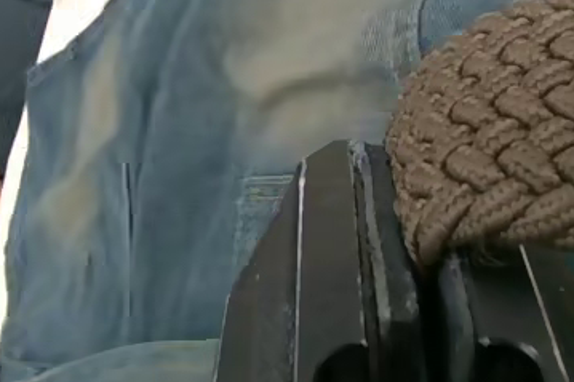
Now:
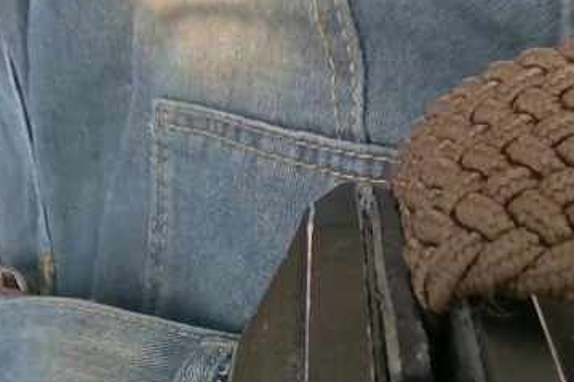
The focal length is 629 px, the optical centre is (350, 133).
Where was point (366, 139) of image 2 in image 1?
hidden
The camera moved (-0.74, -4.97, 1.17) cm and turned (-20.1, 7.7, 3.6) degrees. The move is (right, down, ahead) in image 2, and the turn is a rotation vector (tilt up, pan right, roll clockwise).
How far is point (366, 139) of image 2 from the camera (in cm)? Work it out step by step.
In image 1: hidden, so can't triangulate
Depth by eye ≈ 14.6 cm
